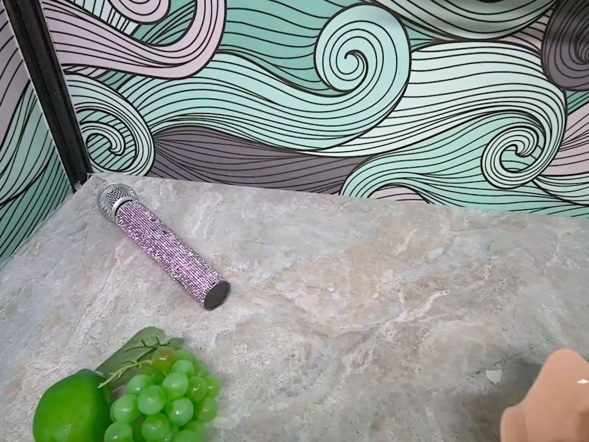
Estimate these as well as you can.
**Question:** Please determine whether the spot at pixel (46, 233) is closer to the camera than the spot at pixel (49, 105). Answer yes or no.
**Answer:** yes

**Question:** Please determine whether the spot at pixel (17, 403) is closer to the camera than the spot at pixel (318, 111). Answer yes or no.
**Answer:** yes

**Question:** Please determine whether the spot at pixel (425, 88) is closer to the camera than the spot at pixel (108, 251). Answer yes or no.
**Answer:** no

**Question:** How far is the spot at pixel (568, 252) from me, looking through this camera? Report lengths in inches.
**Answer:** It's about 19.9 inches away.

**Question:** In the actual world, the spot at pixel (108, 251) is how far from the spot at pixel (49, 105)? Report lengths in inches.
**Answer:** I get 10.3 inches.

